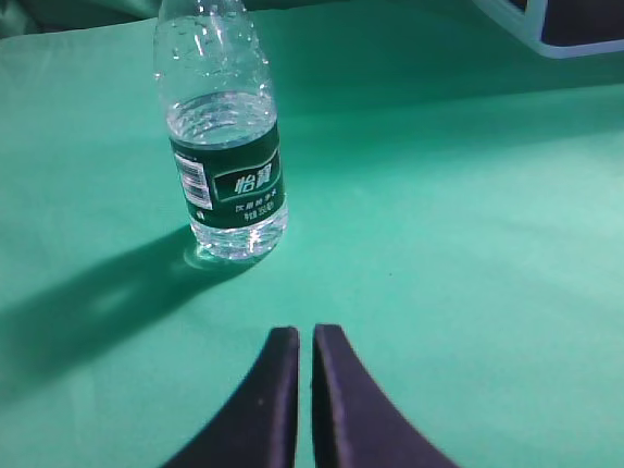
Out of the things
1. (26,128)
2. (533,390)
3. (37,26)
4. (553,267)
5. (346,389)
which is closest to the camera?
(346,389)

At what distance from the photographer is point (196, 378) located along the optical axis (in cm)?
26.8

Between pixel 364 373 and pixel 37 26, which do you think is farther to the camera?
pixel 37 26

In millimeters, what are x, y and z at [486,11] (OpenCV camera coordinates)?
(195, -249, 606)

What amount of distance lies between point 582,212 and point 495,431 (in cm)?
16.1

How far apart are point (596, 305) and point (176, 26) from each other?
24.8 cm

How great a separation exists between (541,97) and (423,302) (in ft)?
0.807

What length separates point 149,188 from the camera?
1.300 ft

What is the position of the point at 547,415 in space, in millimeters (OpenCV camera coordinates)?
(103, 79, 240)

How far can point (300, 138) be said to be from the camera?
42.9 cm

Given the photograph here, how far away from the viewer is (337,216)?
352 mm

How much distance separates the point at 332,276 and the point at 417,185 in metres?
0.101

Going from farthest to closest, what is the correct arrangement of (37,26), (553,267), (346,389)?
(37,26)
(553,267)
(346,389)

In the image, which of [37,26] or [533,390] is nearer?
[533,390]

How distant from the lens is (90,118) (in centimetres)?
49.0

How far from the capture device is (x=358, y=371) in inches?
3.76

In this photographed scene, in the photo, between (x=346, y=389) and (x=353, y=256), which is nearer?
(x=346, y=389)

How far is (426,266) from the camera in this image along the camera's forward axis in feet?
1.019

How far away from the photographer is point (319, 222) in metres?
0.348

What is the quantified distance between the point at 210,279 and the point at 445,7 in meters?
0.469

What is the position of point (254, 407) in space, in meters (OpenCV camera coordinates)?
(-0.009, 0.027, 0.083)

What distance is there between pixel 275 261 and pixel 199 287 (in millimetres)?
48

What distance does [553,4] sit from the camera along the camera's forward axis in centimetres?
48.4
